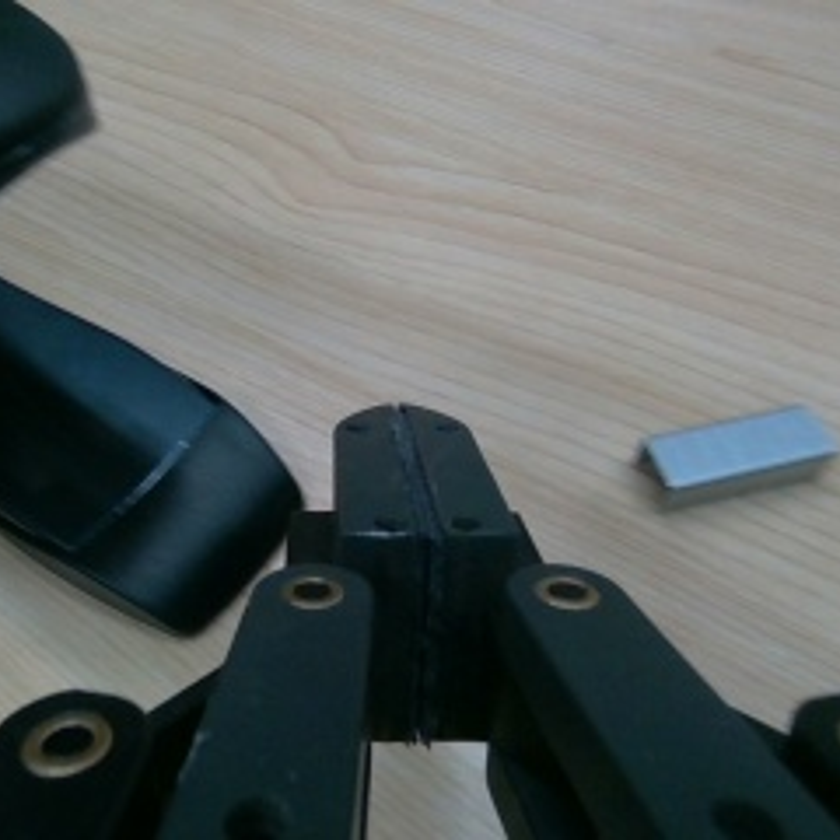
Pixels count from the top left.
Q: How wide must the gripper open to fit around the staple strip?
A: 0.5 inches
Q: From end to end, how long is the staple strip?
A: 1.4 inches
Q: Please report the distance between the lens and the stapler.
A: 6.3 inches
